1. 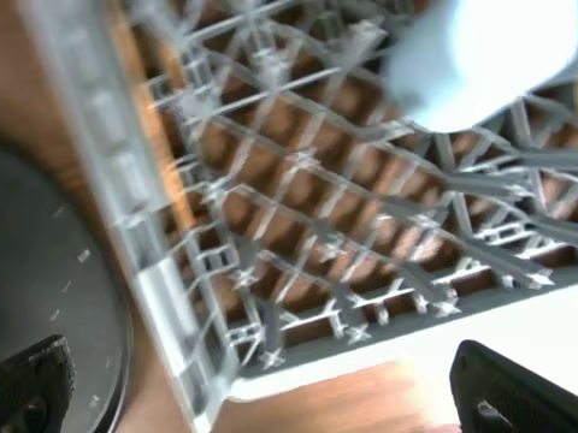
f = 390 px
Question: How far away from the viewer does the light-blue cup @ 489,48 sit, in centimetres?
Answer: ~17.7 cm

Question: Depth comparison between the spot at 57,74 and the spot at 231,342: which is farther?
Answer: The spot at 231,342

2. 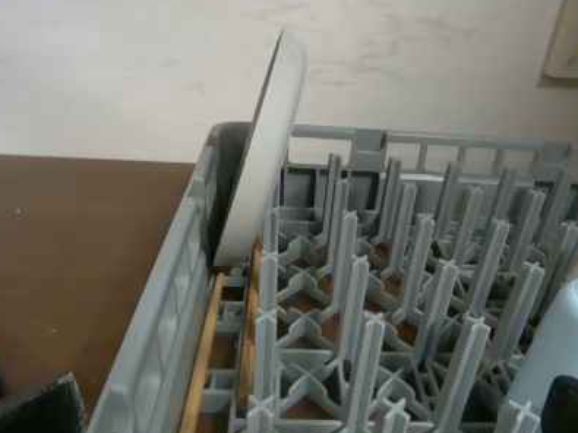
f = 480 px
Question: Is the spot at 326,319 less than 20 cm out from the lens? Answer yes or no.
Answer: No

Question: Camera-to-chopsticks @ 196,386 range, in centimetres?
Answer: ~27.8 cm

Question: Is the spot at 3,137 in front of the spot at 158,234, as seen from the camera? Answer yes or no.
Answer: No

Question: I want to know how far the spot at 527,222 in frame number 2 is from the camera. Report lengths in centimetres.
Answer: ~39.8 cm

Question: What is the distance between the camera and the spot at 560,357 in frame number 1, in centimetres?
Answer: ~34.1 cm

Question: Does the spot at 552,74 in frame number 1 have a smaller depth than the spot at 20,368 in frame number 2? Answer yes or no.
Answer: Yes

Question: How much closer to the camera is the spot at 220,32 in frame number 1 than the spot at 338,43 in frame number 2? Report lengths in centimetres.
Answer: 30.3 cm

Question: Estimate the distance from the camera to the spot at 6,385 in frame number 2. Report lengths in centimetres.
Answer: ~30.3 cm

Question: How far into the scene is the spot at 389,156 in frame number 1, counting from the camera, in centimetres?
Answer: ~30.5 cm

